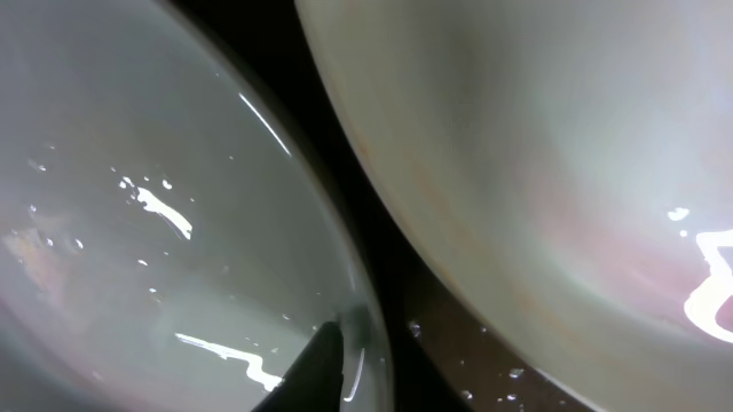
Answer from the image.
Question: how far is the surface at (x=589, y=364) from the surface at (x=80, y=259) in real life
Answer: 5.9 inches.

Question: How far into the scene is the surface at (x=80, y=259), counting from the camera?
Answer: 4.7 inches.

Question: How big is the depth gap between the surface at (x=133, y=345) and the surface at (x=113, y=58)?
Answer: 1.6 inches.

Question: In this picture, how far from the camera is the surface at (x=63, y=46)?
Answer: 3.5 inches.

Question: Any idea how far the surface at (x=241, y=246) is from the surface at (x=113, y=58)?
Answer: 2.1 inches.

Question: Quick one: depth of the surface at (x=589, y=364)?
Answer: 3.3 inches.

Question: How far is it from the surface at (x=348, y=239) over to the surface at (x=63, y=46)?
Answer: 3.3 inches.

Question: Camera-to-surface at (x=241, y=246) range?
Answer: 3.9 inches.

